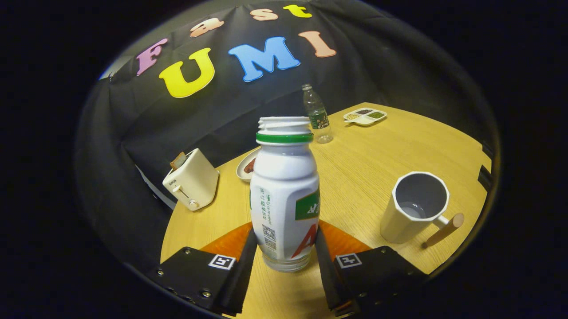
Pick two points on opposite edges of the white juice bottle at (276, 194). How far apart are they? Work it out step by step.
Actual size ≈ 4.7 cm
Opposite edges: (250, 194), (319, 194)
Apparent size = 319 - 250 = 69 px
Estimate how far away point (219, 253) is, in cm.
7.4
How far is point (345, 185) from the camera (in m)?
0.289
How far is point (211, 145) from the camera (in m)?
0.654
